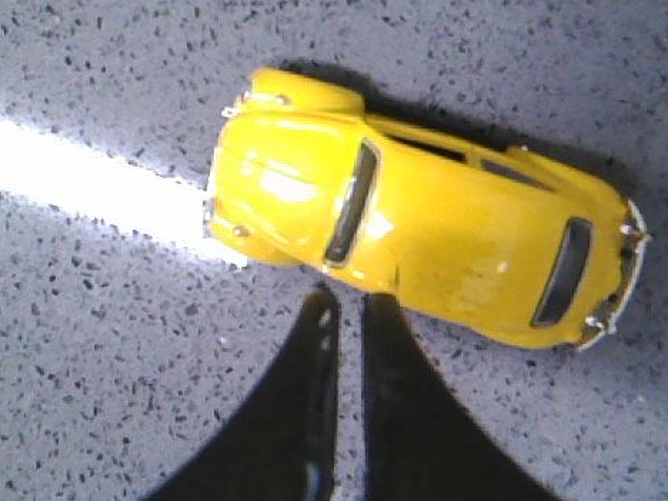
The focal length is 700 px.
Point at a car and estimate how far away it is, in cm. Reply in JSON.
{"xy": [511, 244], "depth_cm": 15.6}
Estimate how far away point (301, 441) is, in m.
0.073
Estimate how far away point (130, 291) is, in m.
0.196
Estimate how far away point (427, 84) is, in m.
0.188
